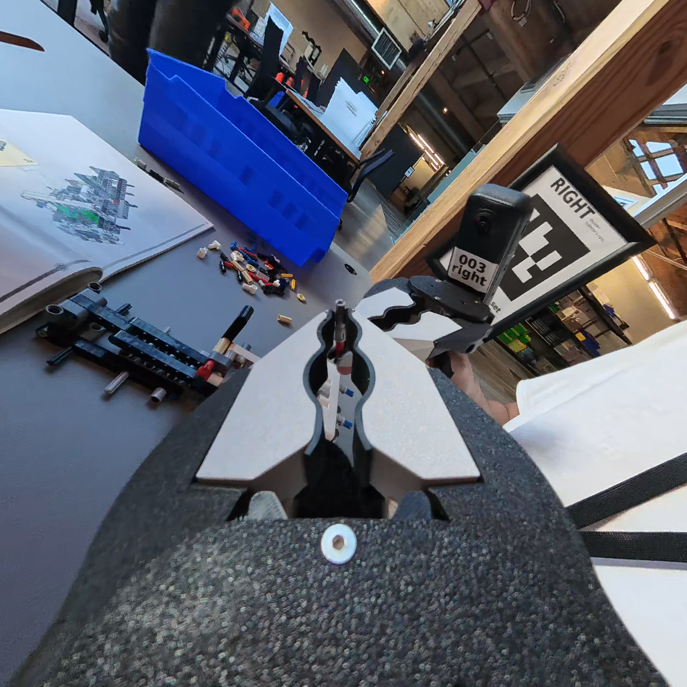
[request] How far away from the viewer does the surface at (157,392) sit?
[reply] About 19 cm.
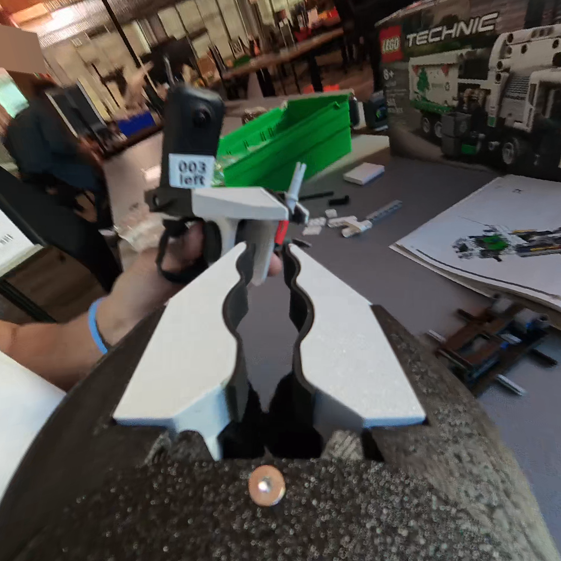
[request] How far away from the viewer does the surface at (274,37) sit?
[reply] About 431 cm.
